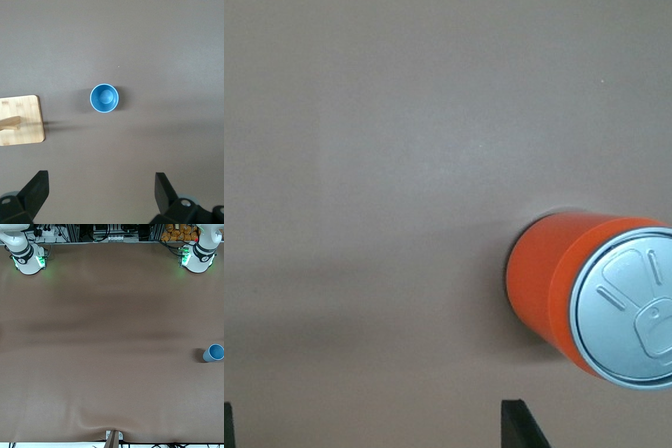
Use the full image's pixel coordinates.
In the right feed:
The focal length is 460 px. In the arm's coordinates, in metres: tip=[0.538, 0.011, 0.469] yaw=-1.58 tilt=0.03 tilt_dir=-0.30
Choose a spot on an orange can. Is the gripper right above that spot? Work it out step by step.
Orange can: pixel (618, 302)
Spot straight below the gripper: (384, 257)
Offset right in the picture ≈ 0.236 m
Offset up in the picture ≈ -0.029 m
Picture right, in the arm's axes = (cos(yaw), sin(yaw)) = (cos(-1.58), sin(-1.58)) = (-0.009, -1.000)
Picture up, in the arm's axes = (-sin(yaw), cos(yaw)) = (1.000, -0.009)
Move = offset right × picture right + offset up × picture up = 0.236 × (-0.009, -1.000) + (-0.029) × (1.000, -0.009) = (-0.031, -0.236) m
Target = tip + move = (0.538, 0.011) + (-0.031, -0.236) = (0.507, -0.225) m
Distance to move = √((-0.031)² + (-0.236)²) = 0.238 m
Lined up (within 0.02 m)? 0.238 ≥ 0.02, so no
